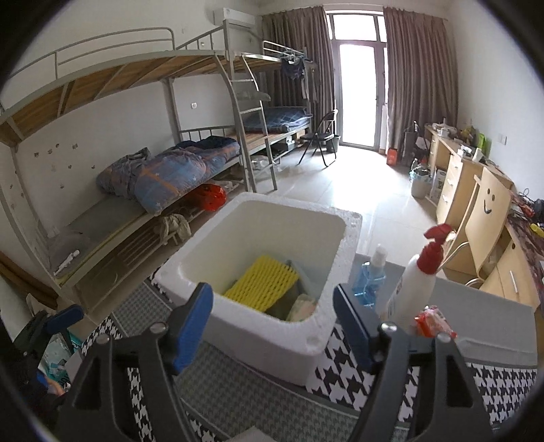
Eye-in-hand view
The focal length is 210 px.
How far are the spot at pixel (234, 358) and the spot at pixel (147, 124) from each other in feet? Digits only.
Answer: 7.9
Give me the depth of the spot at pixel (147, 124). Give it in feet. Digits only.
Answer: 5.8
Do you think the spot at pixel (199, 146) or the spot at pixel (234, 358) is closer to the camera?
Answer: spot at pixel (234, 358)
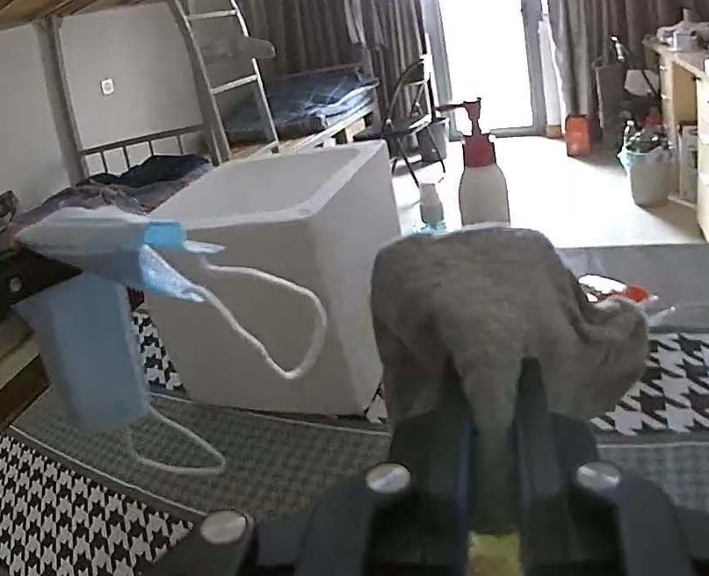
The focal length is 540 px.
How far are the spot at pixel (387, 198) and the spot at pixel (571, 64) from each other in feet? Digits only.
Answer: 11.2
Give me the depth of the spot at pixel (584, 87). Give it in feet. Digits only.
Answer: 10.5
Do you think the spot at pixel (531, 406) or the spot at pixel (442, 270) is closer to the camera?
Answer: spot at pixel (531, 406)
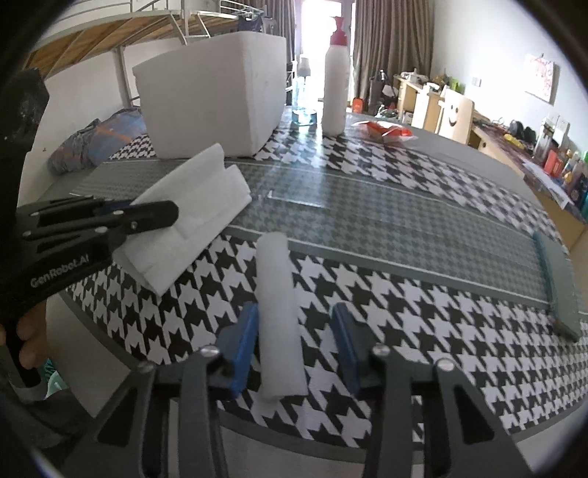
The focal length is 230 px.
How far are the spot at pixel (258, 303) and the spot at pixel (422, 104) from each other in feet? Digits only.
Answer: 6.3
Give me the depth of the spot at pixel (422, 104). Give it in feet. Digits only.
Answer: 4.2
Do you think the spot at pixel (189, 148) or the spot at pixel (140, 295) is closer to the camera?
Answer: spot at pixel (140, 295)
